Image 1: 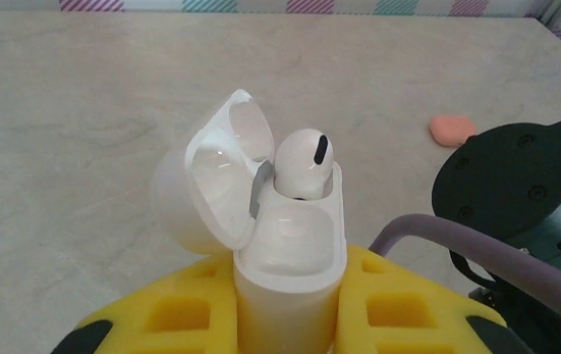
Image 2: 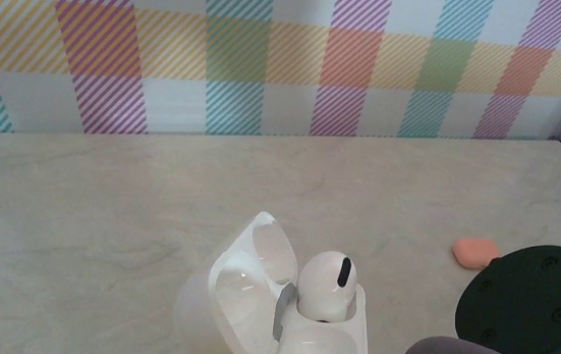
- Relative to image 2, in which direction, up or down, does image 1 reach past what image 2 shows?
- Down
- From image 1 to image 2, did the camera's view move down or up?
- Up
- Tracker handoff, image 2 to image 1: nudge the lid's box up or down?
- Up
